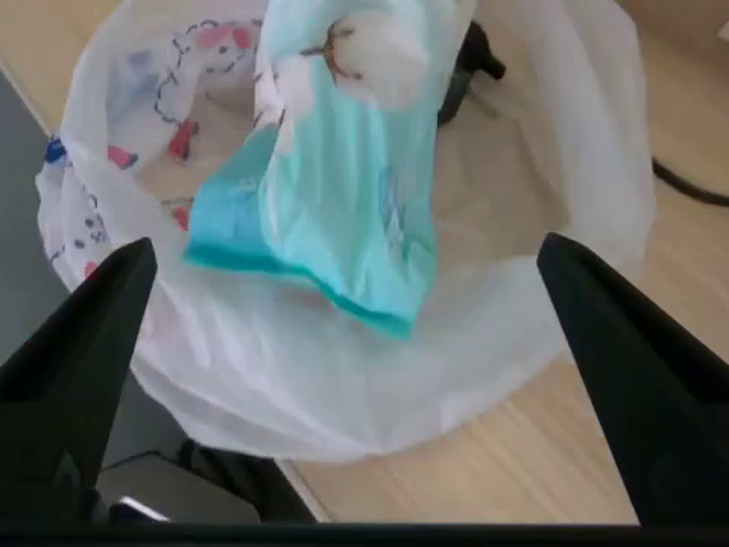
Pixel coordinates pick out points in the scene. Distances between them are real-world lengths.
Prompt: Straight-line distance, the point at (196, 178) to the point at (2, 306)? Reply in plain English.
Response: About 1190 millimetres, straight-line.

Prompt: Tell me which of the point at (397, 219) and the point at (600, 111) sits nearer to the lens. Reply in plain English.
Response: The point at (397, 219), I think.

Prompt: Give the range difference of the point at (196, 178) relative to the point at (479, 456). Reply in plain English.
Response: 43 millimetres behind.

